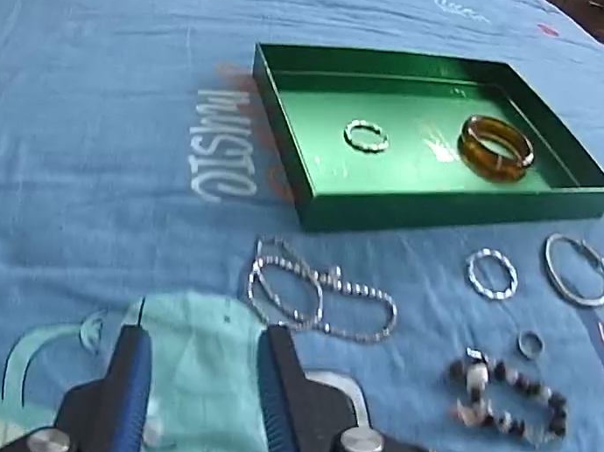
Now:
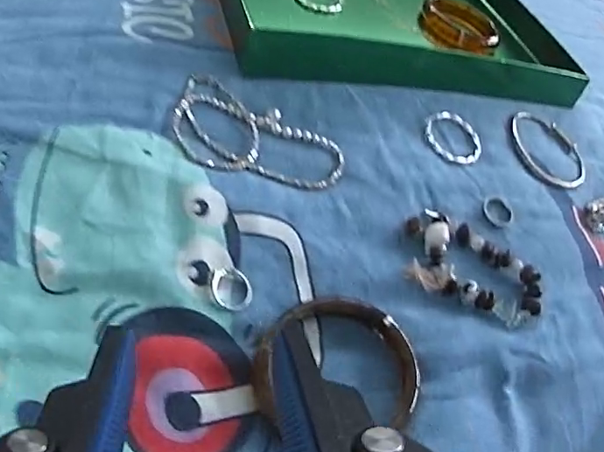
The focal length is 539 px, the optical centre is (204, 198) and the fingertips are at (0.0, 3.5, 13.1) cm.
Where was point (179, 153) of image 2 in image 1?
[253, 317]
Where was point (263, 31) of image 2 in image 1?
[324, 196]
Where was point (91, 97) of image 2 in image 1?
[171, 264]
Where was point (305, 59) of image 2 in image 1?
[360, 212]
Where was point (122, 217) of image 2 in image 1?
[210, 382]
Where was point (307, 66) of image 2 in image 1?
[362, 217]
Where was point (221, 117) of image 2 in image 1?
[288, 278]
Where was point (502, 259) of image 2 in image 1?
[533, 388]
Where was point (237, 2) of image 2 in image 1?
[295, 154]
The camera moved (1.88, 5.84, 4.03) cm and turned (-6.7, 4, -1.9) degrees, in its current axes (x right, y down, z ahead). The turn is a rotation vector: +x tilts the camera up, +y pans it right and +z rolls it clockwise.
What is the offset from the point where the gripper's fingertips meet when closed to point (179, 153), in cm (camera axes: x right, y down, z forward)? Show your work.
Match in image 1: (253, 317)
Lens distortion: small
With the camera's turn undone = (253, 317) rotated by (6.7, -4, 1.9) degrees = (212, 253)
Shift in y = 253 - 153 = 100 px
Pixels from centre = 253 - 198 = 55 px
Depth = (focal length * move down - pixels from centre * move ahead) / shift = (539 * 5.84 - 55 * 4.03) / 100 = (3147.76 - 221.65) / 100 = 2926.11 / 100 = 29.3 cm
Right of the camera = (x - centre x) * depth / focal length = (179 - 204) * 29.3 / 539 = -1.4 cm
Down from the camera = (y - centre y) * depth / focal length = (153 - 198) * 29.3 / 539 = -2.4 cm
Offset = (right, down, depth) - fingertips = (-1.4, -2.4, 29.3) - (0.0, 3.5, 13.1) = (-1.4, -5.9, 16.2) cm
Would the fingertips close on that exact spot? no
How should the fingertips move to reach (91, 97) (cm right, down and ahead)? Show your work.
Match in image 1: (171, 264)
Lens distortion: small
With the camera's turn undone = (171, 264) rotated by (6.7, -4, 1.9) degrees = (132, 199)
Shift in y = 199 - 97 = 102 px
Pixels from centre = 199 - 198 = 1 px
Depth = (focal length * move down - pixels from centre * move ahead) / shift = (539 * 5.84 - 1 * 4.03) / 102 = (3147.76 - 4.03) / 102 = 3143.73 / 102 = 30.8 cm
Right of the camera: about -6.7 cm
Down from the camera: about -5.9 cm
Offset = (right, down, depth) - fingertips = (-6.7, -5.9, 30.8) - (0.0, 3.5, 13.1) = (-6.7, -9.4, 17.7) cm
Would the fingertips close on that exact spot? no
